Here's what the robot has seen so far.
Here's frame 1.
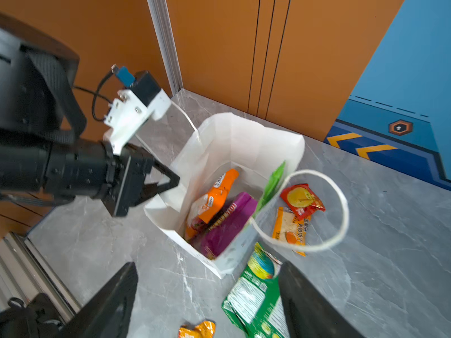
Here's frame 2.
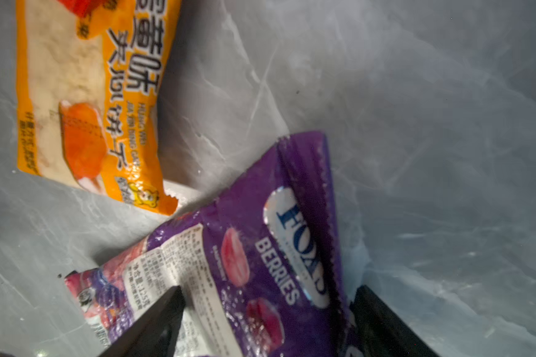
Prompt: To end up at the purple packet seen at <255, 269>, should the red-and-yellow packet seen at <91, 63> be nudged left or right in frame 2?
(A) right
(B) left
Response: A

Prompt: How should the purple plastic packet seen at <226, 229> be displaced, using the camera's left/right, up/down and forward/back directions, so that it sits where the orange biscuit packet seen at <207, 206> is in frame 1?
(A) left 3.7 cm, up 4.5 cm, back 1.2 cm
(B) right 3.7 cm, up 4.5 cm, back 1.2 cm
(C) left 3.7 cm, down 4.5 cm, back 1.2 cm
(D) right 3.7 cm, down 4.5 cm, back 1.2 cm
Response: A

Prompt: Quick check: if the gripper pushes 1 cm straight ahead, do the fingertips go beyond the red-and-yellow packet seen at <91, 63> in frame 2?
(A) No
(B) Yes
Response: A

